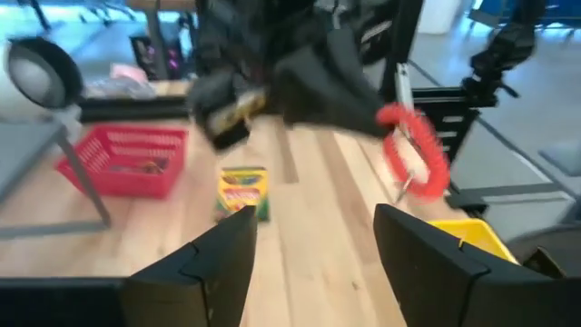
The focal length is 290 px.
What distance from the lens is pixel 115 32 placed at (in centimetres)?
362.2

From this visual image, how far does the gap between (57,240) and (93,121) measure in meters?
0.295

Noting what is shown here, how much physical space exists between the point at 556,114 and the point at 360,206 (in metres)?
3.036

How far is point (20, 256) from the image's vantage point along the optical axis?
13.63 inches

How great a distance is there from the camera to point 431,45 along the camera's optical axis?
140.77 inches

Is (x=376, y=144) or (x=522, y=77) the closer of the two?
(x=376, y=144)

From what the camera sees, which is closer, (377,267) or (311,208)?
(377,267)

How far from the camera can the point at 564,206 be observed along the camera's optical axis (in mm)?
1640

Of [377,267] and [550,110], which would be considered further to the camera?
[550,110]

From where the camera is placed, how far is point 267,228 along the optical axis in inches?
15.50

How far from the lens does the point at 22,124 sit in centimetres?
28.7

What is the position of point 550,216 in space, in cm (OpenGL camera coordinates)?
(139.9, -27.2, -157.5)

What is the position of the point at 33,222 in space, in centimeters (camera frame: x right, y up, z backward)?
(-34.3, -7.5, -38.5)

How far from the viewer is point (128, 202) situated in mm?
420

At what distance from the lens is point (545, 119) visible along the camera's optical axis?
2433 millimetres

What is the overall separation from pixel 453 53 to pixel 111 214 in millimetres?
3912

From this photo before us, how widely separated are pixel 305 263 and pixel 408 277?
0.285 metres

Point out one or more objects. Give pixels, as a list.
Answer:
- rubber band (421, 149)
